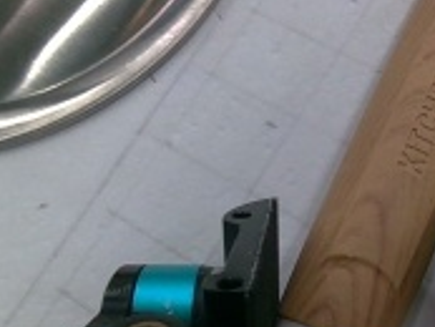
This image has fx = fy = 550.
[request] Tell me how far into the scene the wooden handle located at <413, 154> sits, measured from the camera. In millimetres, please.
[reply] The camera is 96mm from the wooden handle located at <413, 154>.
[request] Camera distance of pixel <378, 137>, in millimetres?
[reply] Looks like 99mm.
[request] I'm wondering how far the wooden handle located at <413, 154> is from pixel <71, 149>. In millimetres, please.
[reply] Straight line: 79mm.
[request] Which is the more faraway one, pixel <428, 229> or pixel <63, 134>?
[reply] Pixel <63, 134> is more distant.
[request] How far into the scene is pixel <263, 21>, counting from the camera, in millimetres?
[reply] 137mm, roughly.
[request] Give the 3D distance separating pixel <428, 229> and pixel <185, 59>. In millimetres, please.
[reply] ~73mm
